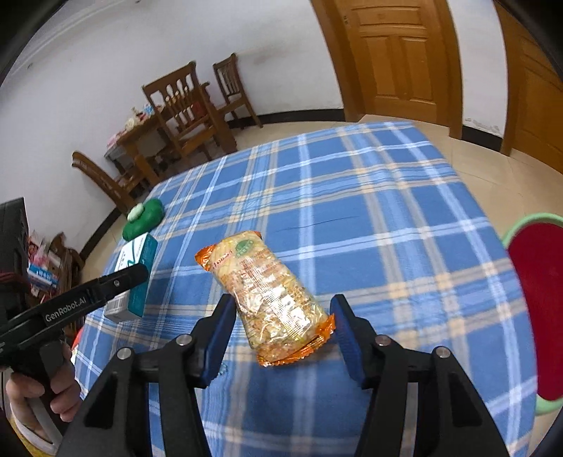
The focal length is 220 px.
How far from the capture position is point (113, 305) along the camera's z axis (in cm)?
14.8

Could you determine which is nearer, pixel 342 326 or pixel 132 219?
pixel 342 326

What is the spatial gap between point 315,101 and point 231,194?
1.830 metres

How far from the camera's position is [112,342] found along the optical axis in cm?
19.2

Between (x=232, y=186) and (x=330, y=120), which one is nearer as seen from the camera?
(x=232, y=186)

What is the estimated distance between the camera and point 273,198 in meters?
0.248

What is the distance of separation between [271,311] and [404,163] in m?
0.228

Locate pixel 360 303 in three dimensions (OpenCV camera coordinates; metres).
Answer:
(0.055, 0.042, 0.141)

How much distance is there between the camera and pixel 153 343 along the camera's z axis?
0.572 feet

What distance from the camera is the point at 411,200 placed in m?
0.180

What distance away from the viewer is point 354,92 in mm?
1401

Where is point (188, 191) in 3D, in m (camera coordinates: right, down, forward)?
(-0.167, -0.094, 0.353)

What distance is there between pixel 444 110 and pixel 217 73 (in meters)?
2.258

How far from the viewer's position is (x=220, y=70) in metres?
1.711

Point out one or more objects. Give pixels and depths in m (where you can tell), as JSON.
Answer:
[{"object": "red stool", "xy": [538, 309]}, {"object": "orange snack packet", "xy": [271, 292], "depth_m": 0.114}]

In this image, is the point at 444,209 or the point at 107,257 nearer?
the point at 444,209

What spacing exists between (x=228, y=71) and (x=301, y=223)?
92.65 inches

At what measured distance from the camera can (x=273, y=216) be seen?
22.9 cm
